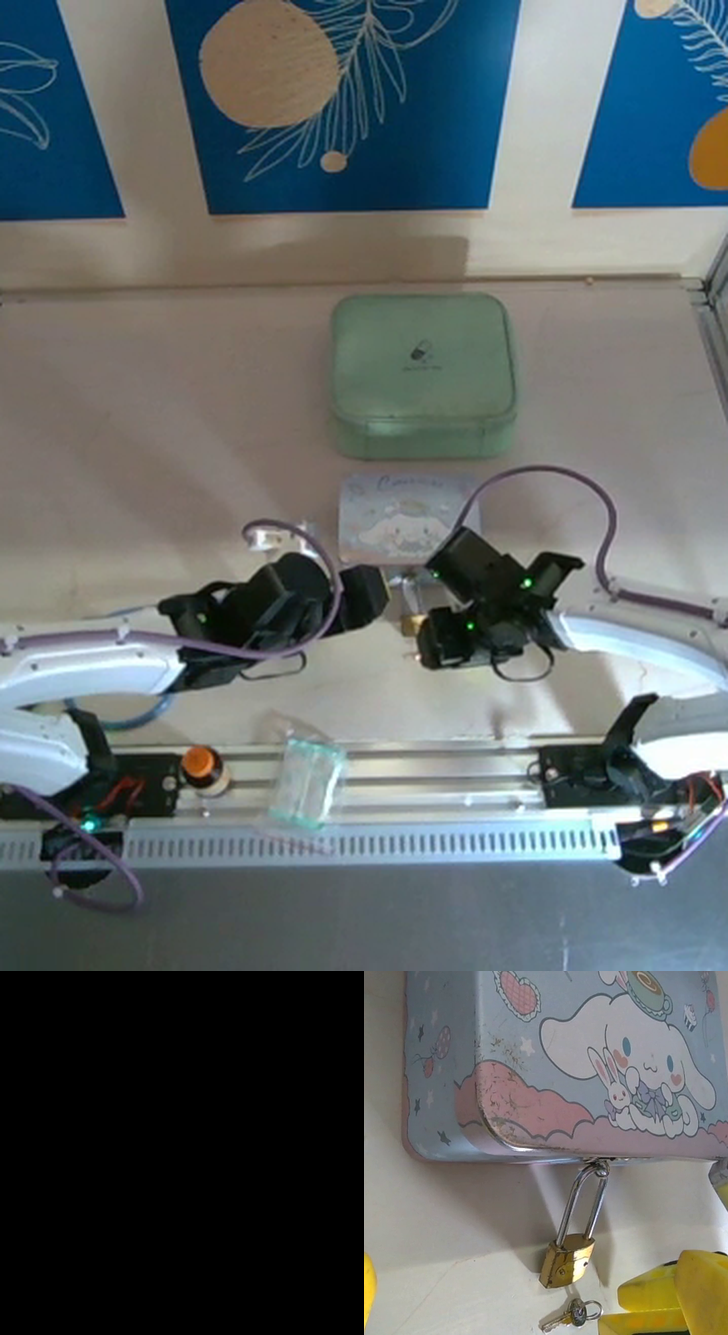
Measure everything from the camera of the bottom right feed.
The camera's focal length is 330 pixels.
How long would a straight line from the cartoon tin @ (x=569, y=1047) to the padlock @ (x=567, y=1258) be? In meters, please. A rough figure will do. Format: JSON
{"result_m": 0.11}
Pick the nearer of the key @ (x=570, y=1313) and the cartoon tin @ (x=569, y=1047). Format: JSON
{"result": "cartoon tin"}
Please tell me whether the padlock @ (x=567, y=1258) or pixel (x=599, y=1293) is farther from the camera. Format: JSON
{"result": "pixel (x=599, y=1293)"}
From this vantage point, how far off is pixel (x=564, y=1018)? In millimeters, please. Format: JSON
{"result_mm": 116}
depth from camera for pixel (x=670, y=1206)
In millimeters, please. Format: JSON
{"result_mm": 292}
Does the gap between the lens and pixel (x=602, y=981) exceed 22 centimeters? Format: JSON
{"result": false}
